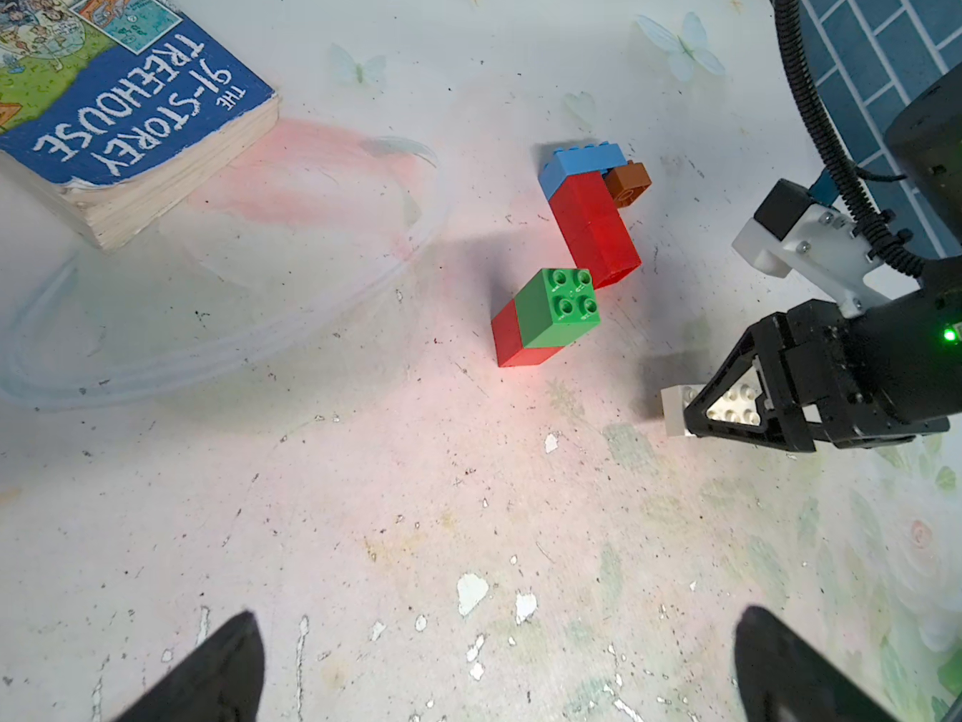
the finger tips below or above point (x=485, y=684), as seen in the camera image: Above.
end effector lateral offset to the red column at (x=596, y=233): 0.071 metres right.
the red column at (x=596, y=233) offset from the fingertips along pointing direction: 0.284 metres.
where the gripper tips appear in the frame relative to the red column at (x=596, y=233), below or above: Below.
